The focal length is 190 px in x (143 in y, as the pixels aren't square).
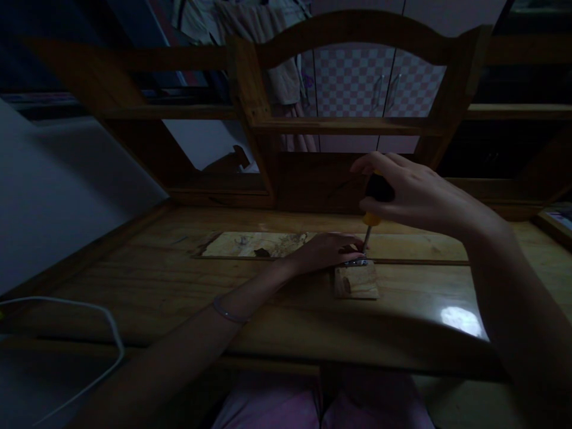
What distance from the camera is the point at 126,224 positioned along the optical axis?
58.6 centimetres

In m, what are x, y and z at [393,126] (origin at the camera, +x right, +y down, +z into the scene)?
(0.183, -0.203, 0.288)

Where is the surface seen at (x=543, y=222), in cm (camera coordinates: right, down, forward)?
(60.7, 2.5, 30.4)

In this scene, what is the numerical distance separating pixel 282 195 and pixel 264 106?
0.833ft

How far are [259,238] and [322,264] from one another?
18.6 cm

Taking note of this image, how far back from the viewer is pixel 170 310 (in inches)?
13.01

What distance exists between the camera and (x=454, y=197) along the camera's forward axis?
0.126 m

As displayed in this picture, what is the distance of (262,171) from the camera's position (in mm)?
435

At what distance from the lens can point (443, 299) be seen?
23.6cm

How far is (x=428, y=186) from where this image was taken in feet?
0.445

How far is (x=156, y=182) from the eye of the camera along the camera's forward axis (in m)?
0.578

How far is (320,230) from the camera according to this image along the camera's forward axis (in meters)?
0.426

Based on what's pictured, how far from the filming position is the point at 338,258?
0.929ft

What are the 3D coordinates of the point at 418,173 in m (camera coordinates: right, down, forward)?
(0.120, -0.051, 0.146)

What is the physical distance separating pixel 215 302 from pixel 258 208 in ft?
1.113

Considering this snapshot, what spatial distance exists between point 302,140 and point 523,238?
41.59 inches

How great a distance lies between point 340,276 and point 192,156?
0.970m
